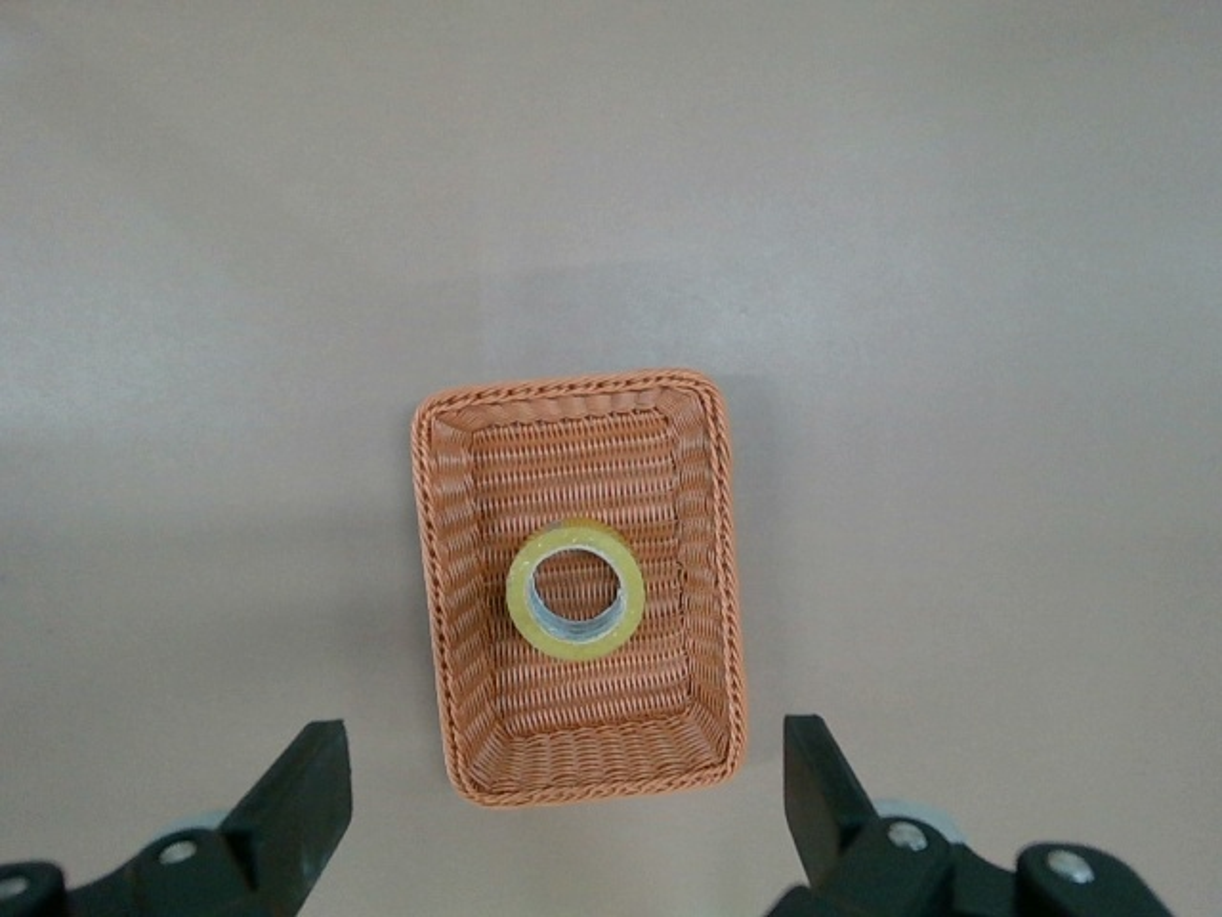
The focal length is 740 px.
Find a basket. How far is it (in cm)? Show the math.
Pixel: (625, 449)
Edge pixels: (563, 378), (605, 796)
Size in the image = √((605 − 563)² + (796 − 378)²) = 420 px
Physical size ≈ 34.1 cm
Distance from the camera = focal length × physical size ÷ size in the image = 740 × 34.1 ÷ 420 = 60.1 cm
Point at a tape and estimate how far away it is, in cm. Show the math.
Pixel: (566, 639)
Edge pixels: (544, 530), (605, 653)
Size in the image = √((605 − 544)² + (653 − 530)²) = 137 px
Physical size ≈ 11.3 cm
Distance from the camera = focal length × physical size ÷ size in the image = 740 × 11.3 ÷ 137 = 61.0 cm
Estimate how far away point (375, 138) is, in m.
0.605
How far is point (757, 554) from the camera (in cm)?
64.5
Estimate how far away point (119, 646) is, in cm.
63.9
